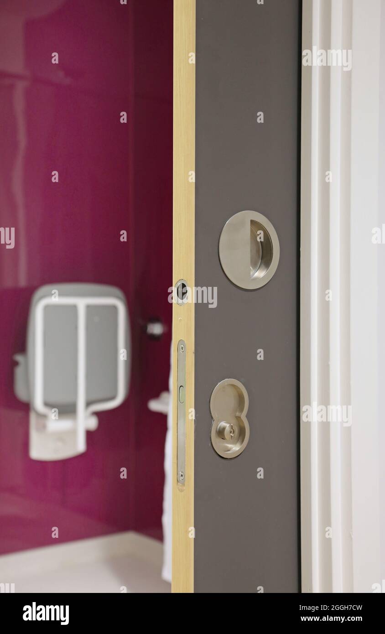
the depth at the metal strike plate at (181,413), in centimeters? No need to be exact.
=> 132 cm
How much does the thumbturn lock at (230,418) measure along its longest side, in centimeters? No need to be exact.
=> 12 cm
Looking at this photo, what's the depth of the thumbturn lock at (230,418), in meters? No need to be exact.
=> 1.36 m
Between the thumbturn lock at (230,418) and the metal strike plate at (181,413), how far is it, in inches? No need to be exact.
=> 3 in
